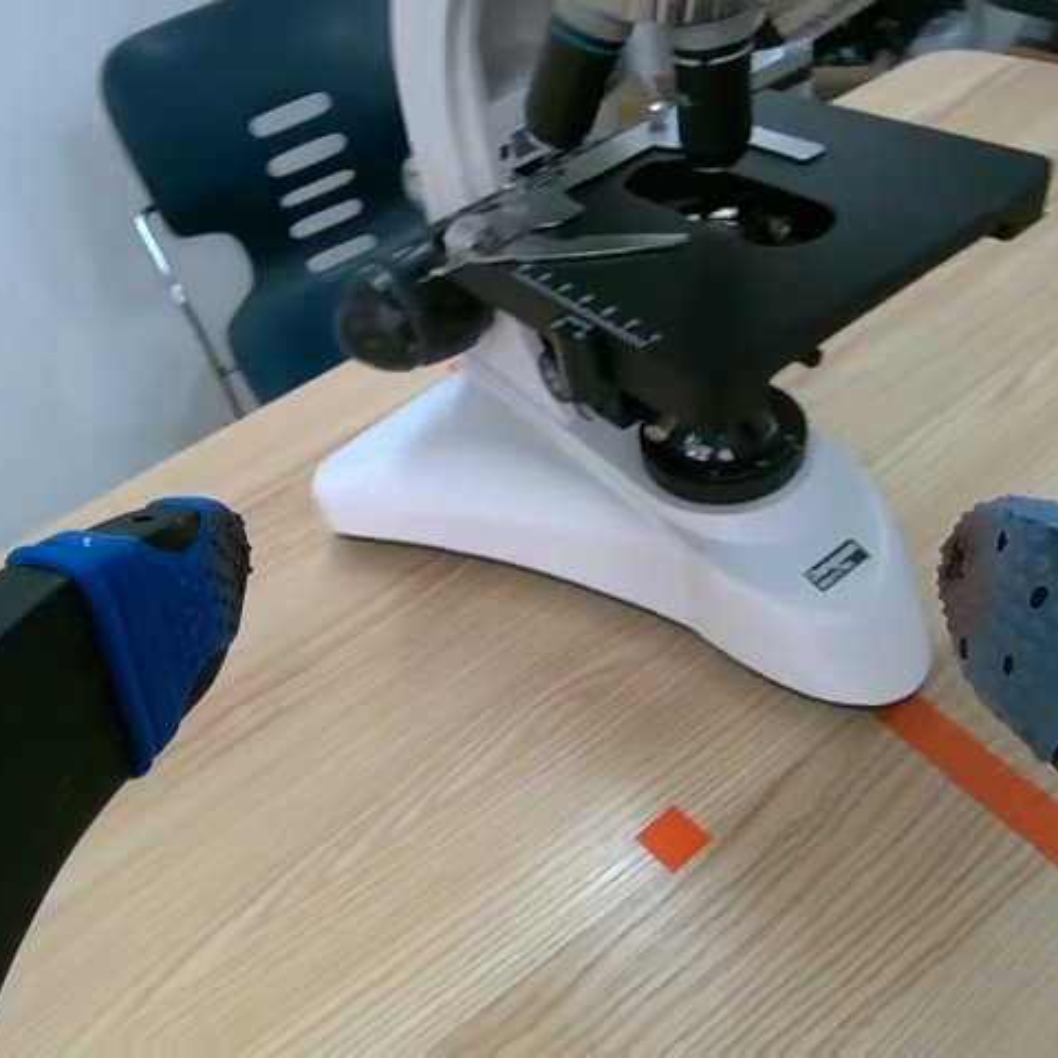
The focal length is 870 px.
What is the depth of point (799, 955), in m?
0.28
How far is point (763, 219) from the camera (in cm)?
27.7
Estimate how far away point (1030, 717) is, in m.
0.10
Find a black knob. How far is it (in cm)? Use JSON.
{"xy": [406, 320], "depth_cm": 34.8}
